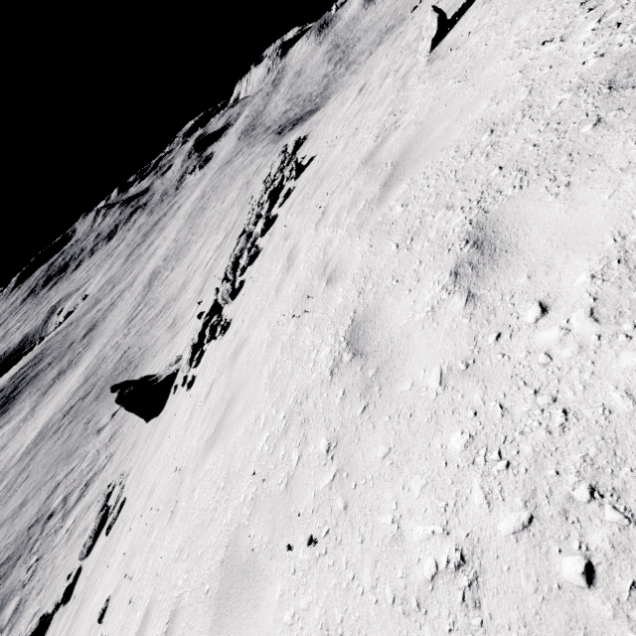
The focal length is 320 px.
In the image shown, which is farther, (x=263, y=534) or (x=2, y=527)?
(x=2, y=527)

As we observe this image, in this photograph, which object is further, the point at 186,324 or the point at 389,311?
the point at 186,324

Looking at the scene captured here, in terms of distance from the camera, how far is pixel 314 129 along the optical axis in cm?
1788

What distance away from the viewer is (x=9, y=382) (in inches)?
2131

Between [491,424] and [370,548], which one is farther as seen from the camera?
[370,548]

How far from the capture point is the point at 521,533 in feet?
3.63

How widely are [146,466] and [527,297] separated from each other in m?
11.6

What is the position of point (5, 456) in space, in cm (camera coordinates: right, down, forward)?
(-2869, 1272, 2919)

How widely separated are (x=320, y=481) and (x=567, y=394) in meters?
1.58

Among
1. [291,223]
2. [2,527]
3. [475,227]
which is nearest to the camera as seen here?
[475,227]

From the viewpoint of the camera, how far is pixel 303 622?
1710 millimetres

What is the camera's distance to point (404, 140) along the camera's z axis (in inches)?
171

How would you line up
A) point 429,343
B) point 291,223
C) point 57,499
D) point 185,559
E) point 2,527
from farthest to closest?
point 2,527, point 57,499, point 291,223, point 185,559, point 429,343

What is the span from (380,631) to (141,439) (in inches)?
609

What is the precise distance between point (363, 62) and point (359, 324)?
68949mm

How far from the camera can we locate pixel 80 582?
9.91m

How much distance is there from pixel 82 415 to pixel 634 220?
29271 mm

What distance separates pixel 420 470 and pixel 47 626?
51.8ft

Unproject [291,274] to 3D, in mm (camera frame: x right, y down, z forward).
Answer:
(-466, -765, 5629)

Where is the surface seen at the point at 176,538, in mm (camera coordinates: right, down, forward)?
(-1847, 2871, 4148)

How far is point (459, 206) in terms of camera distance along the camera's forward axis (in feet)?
7.80

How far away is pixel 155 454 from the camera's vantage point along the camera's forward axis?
9562mm

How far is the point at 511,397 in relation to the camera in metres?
1.36
